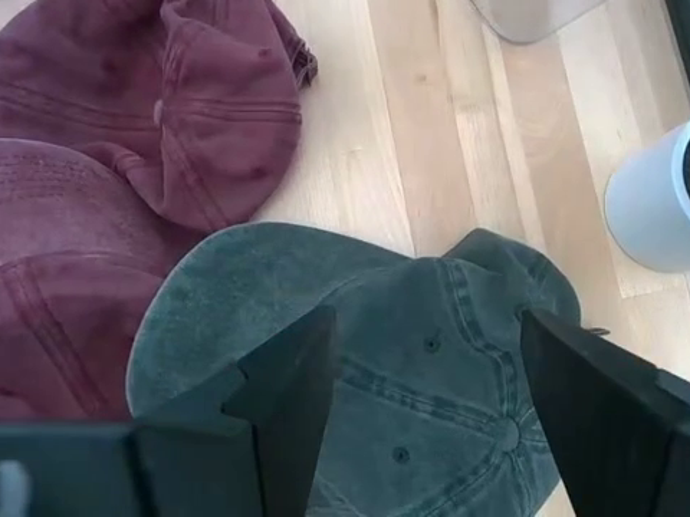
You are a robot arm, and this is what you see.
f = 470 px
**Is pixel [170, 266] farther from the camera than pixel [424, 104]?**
no

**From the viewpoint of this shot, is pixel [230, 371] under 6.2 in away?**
yes

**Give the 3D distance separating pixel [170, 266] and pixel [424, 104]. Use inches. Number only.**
8.2

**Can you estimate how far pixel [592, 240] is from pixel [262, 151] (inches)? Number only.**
9.3

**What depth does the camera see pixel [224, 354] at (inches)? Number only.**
9.8

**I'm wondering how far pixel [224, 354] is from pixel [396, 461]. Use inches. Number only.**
4.1

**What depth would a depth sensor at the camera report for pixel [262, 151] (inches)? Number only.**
11.9

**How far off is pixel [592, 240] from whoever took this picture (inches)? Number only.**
12.7

